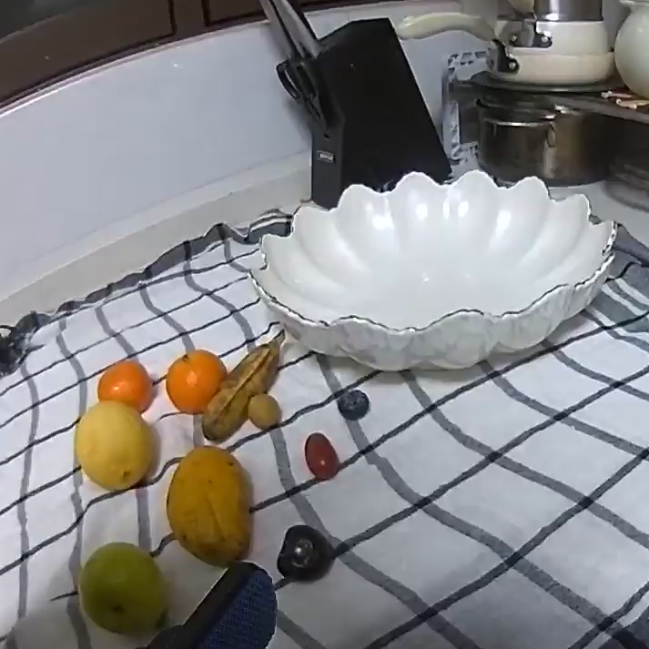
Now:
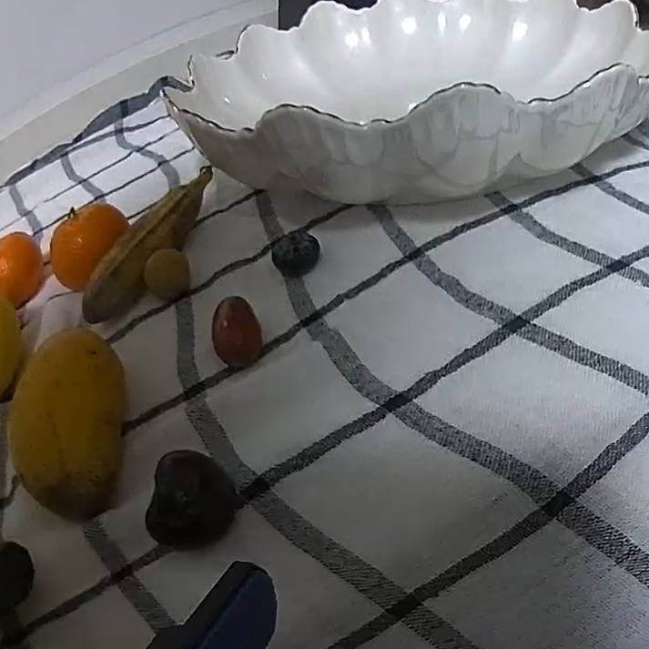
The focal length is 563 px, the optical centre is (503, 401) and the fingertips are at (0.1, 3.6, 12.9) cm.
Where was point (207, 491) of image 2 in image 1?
[317, 549]
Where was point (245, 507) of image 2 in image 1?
[336, 558]
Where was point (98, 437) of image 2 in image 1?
[239, 516]
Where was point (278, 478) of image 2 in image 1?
[355, 543]
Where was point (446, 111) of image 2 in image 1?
[450, 325]
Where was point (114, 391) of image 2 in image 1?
[244, 489]
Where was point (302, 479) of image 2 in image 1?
[369, 544]
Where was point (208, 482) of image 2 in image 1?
[317, 544]
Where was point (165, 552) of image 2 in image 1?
[286, 582]
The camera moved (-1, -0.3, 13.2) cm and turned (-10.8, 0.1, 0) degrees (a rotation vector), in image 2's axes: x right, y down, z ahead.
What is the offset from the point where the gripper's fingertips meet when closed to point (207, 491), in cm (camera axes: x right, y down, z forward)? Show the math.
Match in image 1: (317, 549)
Lens distortion: too large to triangulate
Depth by eye ~ 13.9 cm
Right of the camera ~ -8.2 cm
Down from the camera ~ 2.5 cm
Offset = (right, down, depth) - fingertips = (-8.2, 2.5, 13.9) - (0.1, 3.6, 12.9) = (-8.3, -1.1, 1.0) cm
Between the fingers? no
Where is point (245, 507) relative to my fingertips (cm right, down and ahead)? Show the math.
Match in image 1: (336, 558)
Lens distortion: too large to triangulate
Depth by eye ~ 15.5 cm
Right of the camera ~ -7.8 cm
Down from the camera ~ 3.2 cm
Offset = (right, down, depth) - fingertips = (-7.8, 3.2, 15.5) - (0.1, 3.6, 12.9) = (-7.9, -0.4, 2.6) cm
Between the fingers? no
